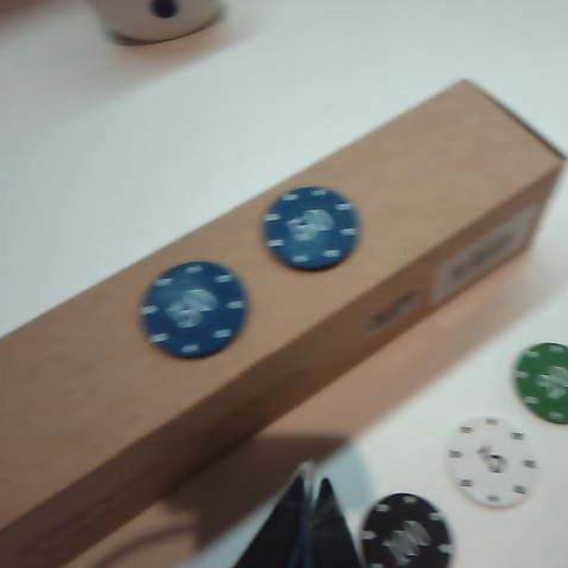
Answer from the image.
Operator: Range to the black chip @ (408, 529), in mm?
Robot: The camera is 227 mm from the black chip @ (408, 529).
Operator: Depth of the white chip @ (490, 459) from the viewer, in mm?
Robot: It's roughly 239 mm from the lens.
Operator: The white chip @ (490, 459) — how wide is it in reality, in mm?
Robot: 39 mm or so.
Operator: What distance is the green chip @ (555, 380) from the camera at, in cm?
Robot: It's roughly 25.5 cm from the lens.
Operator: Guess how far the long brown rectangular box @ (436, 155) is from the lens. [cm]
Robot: Roughly 23.3 cm.
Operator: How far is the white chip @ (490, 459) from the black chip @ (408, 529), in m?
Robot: My estimate is 0.047 m.
